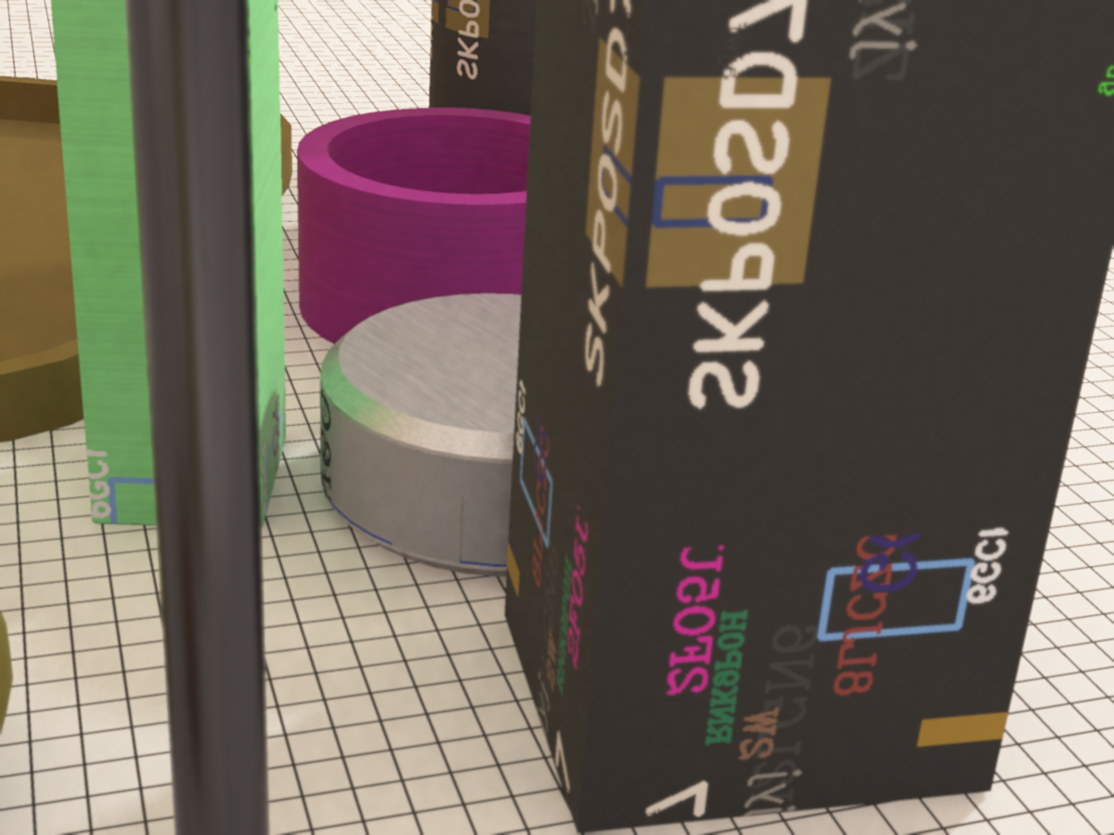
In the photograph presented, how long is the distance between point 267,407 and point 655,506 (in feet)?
0.455

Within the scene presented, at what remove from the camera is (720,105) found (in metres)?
0.221

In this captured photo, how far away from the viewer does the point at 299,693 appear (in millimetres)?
307

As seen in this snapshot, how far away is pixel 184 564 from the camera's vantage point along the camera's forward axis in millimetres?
180

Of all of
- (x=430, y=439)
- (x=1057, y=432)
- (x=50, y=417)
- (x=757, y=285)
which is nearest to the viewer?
(x=757, y=285)

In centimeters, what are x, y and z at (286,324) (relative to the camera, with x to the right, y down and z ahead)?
(-7.8, -2.7, 46.4)

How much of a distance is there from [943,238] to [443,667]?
13.6 cm

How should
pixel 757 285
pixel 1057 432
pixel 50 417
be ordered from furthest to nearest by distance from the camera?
pixel 50 417
pixel 1057 432
pixel 757 285

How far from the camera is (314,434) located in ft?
1.323

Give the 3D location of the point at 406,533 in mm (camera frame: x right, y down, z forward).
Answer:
(-32, 25, 345)

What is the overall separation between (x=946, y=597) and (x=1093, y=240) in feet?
0.211

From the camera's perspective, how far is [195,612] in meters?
0.183

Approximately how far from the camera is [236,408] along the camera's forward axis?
0.173 meters

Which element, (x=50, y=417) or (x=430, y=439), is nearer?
(x=430, y=439)

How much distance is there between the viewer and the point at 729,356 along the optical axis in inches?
9.41

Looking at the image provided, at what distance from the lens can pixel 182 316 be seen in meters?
0.167

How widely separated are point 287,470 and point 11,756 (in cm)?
11.6

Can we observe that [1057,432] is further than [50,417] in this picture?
No

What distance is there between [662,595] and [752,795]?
4.7 cm

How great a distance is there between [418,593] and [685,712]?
0.090m

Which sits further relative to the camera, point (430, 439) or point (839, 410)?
point (430, 439)

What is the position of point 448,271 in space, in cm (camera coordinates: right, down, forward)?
(-2.9, -3.9, 43.0)

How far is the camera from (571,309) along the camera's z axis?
26.2 centimetres
